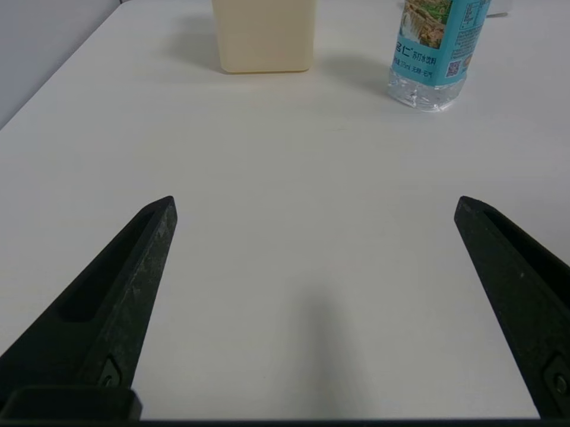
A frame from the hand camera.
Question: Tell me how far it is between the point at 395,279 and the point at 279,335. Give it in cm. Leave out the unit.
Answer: 8.4

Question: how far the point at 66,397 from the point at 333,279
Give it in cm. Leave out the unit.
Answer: 20.2

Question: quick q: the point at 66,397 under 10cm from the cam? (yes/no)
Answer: yes

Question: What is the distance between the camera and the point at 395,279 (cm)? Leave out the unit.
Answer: 24.8

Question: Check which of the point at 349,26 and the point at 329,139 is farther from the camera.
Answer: point at 349,26

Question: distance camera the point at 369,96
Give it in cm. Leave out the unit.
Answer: 40.2

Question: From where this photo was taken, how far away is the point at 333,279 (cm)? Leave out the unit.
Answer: 24.9

